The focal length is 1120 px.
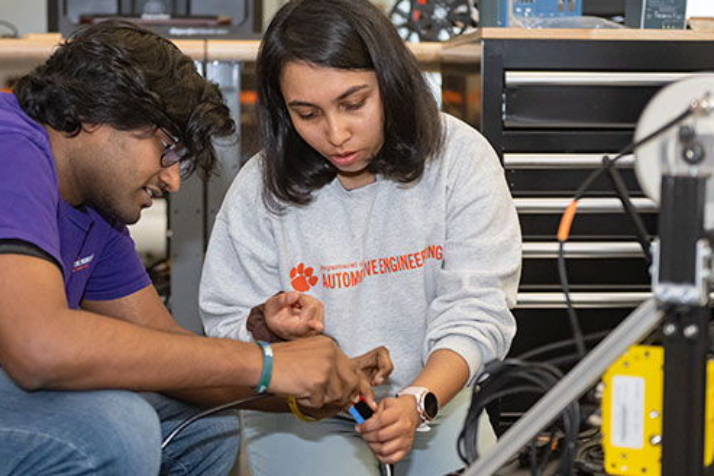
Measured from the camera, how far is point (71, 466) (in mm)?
1284

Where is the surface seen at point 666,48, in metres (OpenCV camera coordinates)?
(0.68, -0.42, 2.49)

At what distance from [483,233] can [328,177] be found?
0.25 m

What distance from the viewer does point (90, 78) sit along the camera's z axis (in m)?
1.46

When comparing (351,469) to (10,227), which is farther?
(351,469)

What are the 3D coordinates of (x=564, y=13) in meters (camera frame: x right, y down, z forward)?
(0.48, -0.52, 2.64)

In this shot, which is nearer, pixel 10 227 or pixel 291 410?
pixel 10 227

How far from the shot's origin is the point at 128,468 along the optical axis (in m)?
1.32

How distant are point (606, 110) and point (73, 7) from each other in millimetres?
1574

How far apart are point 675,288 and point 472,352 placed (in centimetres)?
66

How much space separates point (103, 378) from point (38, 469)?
13 centimetres

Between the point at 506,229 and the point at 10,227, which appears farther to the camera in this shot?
the point at 506,229

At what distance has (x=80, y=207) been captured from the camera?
1570 mm

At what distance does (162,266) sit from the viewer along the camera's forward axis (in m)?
4.19

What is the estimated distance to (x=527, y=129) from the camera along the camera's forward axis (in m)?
2.49

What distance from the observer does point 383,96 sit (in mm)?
1604

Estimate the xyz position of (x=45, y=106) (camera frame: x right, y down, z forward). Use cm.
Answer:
(-41, -17, 147)

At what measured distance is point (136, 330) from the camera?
131 centimetres

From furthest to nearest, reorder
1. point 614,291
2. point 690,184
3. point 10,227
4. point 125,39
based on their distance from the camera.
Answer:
point 614,291 > point 125,39 > point 10,227 > point 690,184

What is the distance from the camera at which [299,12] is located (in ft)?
5.30

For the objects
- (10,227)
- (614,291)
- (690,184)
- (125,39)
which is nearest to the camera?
(690,184)

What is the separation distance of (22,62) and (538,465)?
2.26 metres

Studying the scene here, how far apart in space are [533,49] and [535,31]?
1.6 inches
